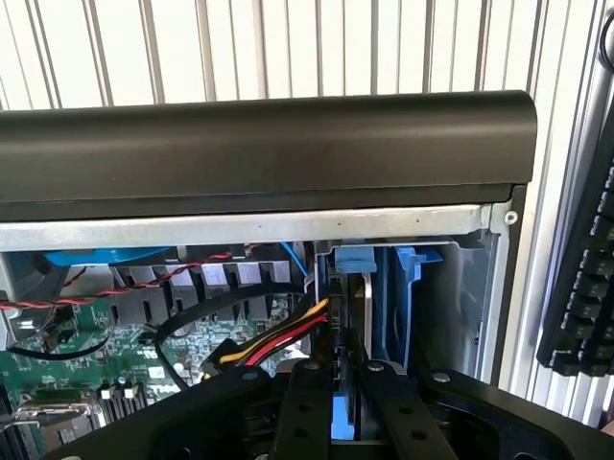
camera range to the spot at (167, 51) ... 27.9 cm
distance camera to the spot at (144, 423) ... 8.0 cm
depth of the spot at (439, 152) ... 12.7 cm
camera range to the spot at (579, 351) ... 33.0 cm
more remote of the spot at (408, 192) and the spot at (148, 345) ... The spot at (148, 345)
